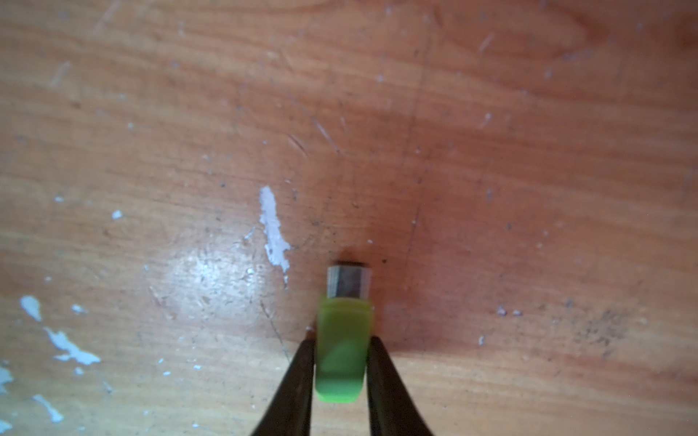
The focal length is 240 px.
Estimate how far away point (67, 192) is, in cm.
7.7
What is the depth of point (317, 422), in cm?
11.0
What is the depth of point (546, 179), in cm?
8.3
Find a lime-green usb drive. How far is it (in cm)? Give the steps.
Location: (345, 314)
Edges: (342, 402), (347, 263)
Size in the image = √((347 − 342)² + (402 − 263)²) = 139 px
Real size ≈ 4.8 cm
Depth = focal length × real size / size in the image = 240 × 4.8 / 139 = 8.3 cm
